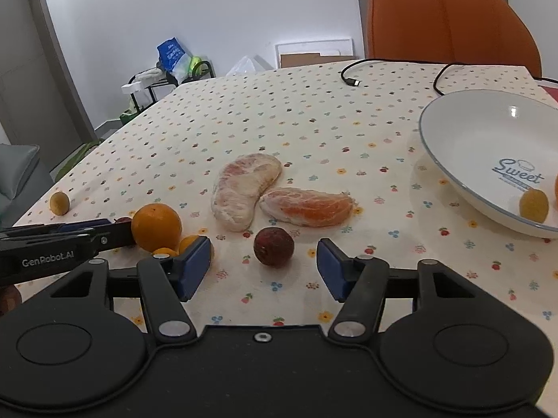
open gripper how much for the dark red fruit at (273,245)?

Approximately 2.6 cm.

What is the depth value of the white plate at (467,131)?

Approximately 24.4 cm.

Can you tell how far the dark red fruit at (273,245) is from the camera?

Approximately 18.3 cm.

